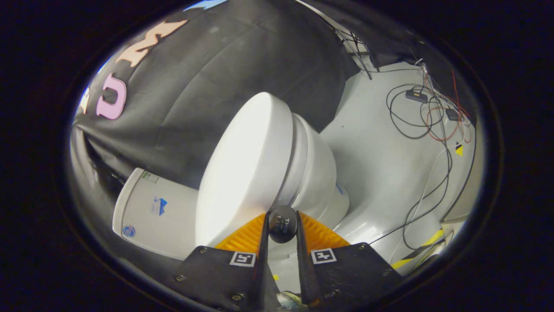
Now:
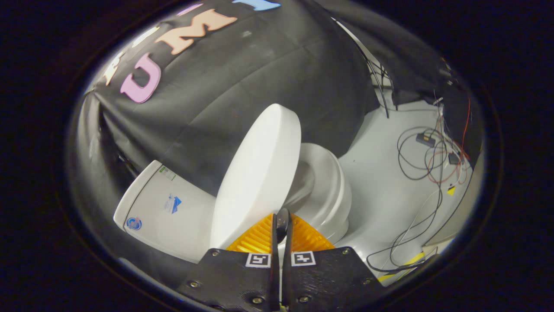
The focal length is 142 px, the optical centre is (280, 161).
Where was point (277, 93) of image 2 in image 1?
[239, 72]
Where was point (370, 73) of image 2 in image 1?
[341, 40]
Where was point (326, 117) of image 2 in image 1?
[301, 86]
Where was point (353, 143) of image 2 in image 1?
[339, 109]
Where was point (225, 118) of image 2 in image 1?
[195, 110]
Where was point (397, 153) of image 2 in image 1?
[389, 112]
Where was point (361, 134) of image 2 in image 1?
[345, 99]
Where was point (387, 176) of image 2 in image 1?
[383, 138]
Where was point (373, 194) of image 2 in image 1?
[371, 160]
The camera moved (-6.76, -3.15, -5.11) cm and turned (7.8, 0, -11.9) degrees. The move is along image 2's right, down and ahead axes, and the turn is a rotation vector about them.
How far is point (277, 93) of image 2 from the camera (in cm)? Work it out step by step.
Same point in image 1: (239, 72)
Lens distortion: too large to triangulate
Depth: about 54.4 cm
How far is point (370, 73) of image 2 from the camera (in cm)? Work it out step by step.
Same point in image 1: (341, 40)
Lens distortion: too large to triangulate
Depth: about 57.5 cm
